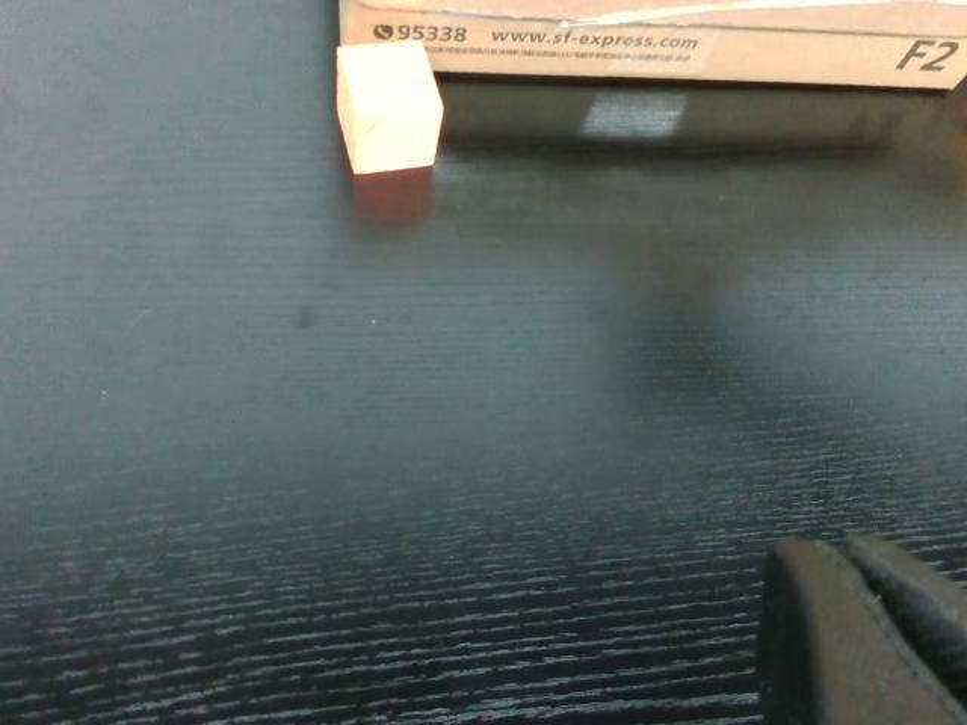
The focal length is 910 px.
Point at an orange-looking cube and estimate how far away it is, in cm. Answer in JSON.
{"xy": [387, 94], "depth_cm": 35.7}
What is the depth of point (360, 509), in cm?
31.8
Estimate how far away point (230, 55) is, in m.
0.41
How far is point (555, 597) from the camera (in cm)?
31.4
